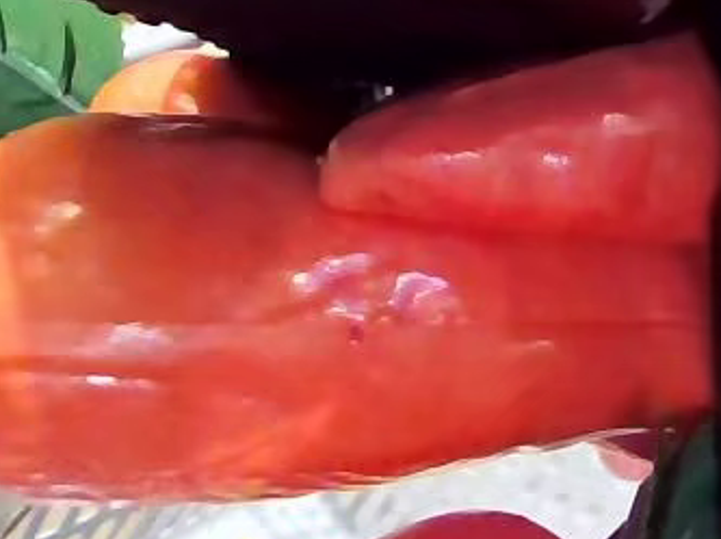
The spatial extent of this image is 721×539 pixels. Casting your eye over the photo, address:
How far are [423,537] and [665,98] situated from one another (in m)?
0.05

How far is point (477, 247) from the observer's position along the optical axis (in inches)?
2.49

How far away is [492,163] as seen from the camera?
0.06 m

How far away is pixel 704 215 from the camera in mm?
59

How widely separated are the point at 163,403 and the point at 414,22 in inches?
1.69

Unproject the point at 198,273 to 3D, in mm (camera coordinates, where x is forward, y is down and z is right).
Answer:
(68, 0, -15)

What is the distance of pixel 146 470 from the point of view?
0.231ft

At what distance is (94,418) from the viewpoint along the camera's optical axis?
0.07m

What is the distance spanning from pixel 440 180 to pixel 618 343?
2.5 centimetres

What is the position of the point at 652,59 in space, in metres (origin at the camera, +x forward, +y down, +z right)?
(0.056, -0.020, 0.028)

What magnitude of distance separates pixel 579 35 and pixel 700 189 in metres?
0.02

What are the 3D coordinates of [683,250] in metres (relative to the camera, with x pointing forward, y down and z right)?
(0.061, -0.002, 0.033)

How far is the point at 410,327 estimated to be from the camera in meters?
0.07

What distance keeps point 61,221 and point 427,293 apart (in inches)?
1.39

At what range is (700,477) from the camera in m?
0.07

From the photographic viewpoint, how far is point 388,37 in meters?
0.06

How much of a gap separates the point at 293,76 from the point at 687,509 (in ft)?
0.22

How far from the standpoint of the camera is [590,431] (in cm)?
6.8

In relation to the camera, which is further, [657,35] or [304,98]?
[304,98]
